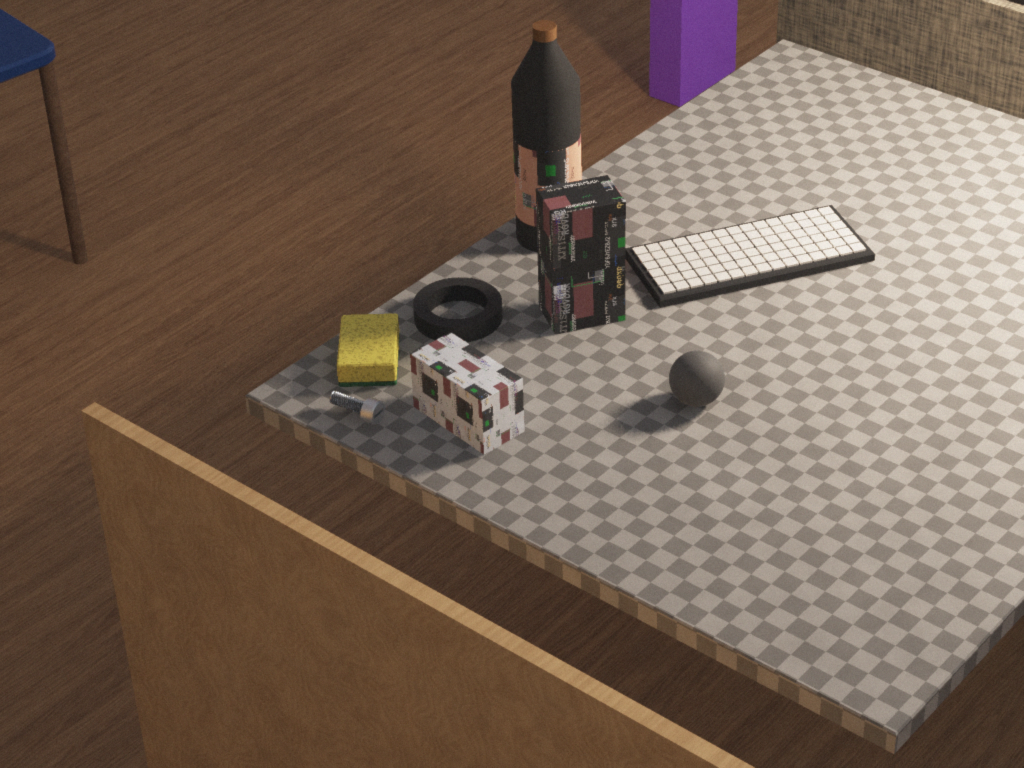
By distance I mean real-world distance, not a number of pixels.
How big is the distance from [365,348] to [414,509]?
36.77 inches

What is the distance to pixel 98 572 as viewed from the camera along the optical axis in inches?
134.28

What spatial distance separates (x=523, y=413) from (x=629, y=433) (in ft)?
0.42

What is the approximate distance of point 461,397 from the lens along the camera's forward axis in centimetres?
247.5

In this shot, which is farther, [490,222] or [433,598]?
[490,222]

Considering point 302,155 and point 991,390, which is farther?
point 302,155

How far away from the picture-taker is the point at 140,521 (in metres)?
2.44

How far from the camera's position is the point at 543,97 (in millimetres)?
2694

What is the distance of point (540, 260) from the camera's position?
8.778ft

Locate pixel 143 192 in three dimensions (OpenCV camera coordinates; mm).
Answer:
(-747, -388, 4346)

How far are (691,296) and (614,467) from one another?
1.150 ft

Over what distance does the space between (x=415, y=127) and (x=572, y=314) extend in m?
1.93

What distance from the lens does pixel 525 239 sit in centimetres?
283.5

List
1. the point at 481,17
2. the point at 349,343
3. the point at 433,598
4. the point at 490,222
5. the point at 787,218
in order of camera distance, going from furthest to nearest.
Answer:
the point at 481,17 > the point at 490,222 > the point at 787,218 > the point at 349,343 > the point at 433,598

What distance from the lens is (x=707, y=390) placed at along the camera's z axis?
8.249 ft

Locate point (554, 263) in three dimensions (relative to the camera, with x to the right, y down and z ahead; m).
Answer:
(0.052, -0.147, 2.618)

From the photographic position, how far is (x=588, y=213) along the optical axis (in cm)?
259.1

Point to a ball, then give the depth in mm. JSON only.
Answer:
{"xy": [696, 378], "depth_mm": 2510}
